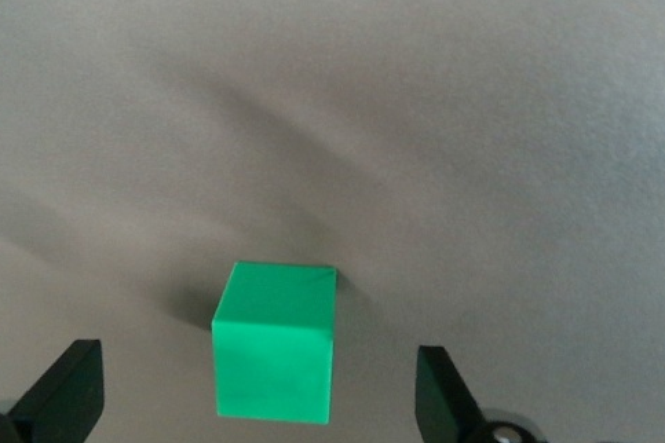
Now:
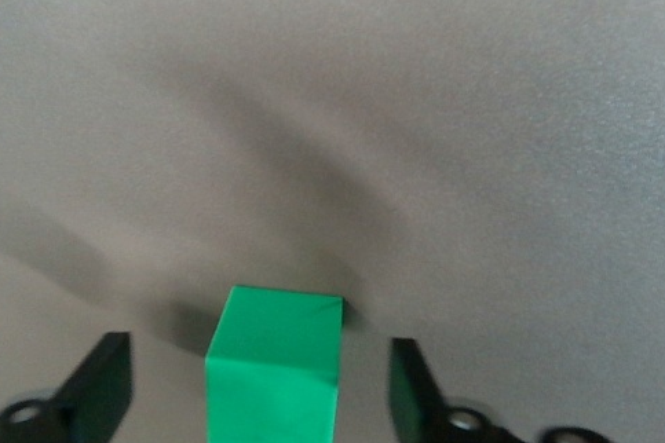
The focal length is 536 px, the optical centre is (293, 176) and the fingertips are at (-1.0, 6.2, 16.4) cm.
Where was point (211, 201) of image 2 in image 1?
[211, 183]
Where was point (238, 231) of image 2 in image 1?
[238, 210]
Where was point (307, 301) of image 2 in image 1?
[304, 272]
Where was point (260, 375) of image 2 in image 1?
[261, 338]
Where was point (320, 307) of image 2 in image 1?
[315, 277]
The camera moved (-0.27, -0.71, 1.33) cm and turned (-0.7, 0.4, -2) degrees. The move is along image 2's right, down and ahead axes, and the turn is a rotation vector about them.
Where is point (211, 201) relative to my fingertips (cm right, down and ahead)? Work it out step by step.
Match in image 1: (211, 183)
Lens distortion: small
Without the rotation = (211, 183) rotated by (0.7, -0.4, 2) degrees = (207, 174)
Disparity in y = 174 - 201 = -27 px
Pixels from centre = 174 - 176 = -2 px
Depth = (focal length * move down - pixels from centre * move ahead) / disparity = (536 * (-0.71) - (-2) * 1.33) / (-27) = (-380.56 - (-2.66)) / (-27) = -377.9 / (-27) = 14.0 cm
Right of the camera = (x - centre x) * depth / focal length = (211 - 293) * 14.0 / 536 = -2.1 cm
Down from the camera = (y - centre y) * depth / focal length = (201 - 176) * 14.0 / 536 = 0.7 cm
Offset = (right, down, depth) - fingertips = (-2.1, 0.7, 14.0) - (-1.0, 6.2, 16.4) = (-1.1, -5.5, -2.4) cm
Between the fingers? no
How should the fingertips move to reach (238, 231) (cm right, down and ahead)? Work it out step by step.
Match in image 1: (238, 210)
Lens distortion: small
Without the rotation = (238, 210) rotated by (0.7, -0.4, 2) degrees = (233, 201)
Disparity in y = 201 - 231 = -30 px
Pixels from centre = 201 - 176 = 25 px
Depth = (focal length * move down - pixels from centre * move ahead) / disparity = (536 * (-0.71) - 25 * 1.33) / (-30) = (-380.56 - 33.25) / (-30) = -413.81 / (-30) = 13.8 cm
Right of the camera = (x - centre x) * depth / focal length = (238 - 293) * 13.8 / 536 = -1.4 cm
Down from the camera = (y - centre y) * depth / focal length = (231 - 176) * 13.8 / 536 = 1.4 cm
Offset = (right, down, depth) - fingertips = (-1.4, 1.4, 13.8) - (-1.0, 6.2, 16.4) = (-0.4, -4.8, -2.6) cm
Between the fingers? no
